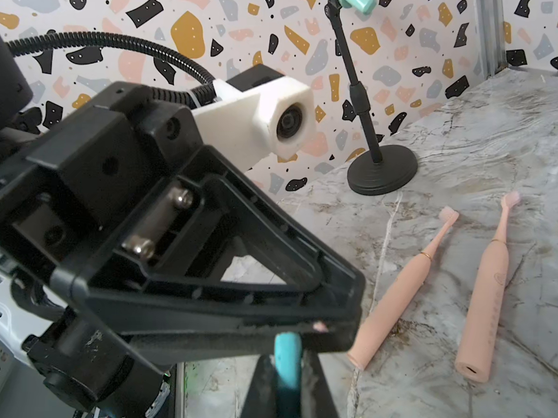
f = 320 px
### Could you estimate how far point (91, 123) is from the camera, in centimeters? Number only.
10

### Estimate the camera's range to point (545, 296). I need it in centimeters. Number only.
29

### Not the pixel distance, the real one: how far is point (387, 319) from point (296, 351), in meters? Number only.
0.26

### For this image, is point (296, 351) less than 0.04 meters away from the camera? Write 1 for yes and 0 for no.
0

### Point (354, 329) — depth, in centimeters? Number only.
9

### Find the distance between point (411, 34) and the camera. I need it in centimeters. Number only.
60

